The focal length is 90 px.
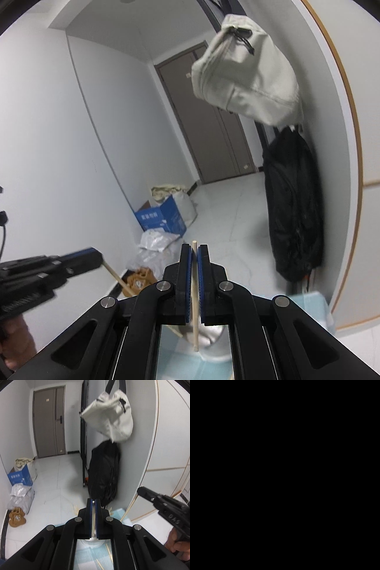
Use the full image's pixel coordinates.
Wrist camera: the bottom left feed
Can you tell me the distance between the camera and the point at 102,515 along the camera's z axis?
8.3cm

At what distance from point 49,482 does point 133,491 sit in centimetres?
134.8

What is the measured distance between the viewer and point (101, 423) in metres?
0.32

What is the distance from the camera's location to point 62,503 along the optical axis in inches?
40.84

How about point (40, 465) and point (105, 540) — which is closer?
point (105, 540)

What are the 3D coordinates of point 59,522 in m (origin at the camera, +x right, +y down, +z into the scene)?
(-0.386, 0.500, 0.816)

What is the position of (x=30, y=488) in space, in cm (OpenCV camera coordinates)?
(-92.8, 18.7, 105.2)

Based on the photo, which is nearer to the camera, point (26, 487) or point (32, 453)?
point (26, 487)

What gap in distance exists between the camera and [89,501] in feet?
0.35

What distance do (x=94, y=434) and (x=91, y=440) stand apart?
0.13 metres

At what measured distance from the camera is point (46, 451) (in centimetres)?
220.8

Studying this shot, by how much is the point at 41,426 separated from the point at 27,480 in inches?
60.24

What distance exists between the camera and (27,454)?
65.05 inches

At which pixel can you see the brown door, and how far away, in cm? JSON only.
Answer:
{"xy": [49, 422], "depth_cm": 177.4}

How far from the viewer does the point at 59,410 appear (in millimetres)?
1695

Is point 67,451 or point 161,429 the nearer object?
point 161,429

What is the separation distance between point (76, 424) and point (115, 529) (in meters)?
2.49

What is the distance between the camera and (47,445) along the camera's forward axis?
213.4 cm
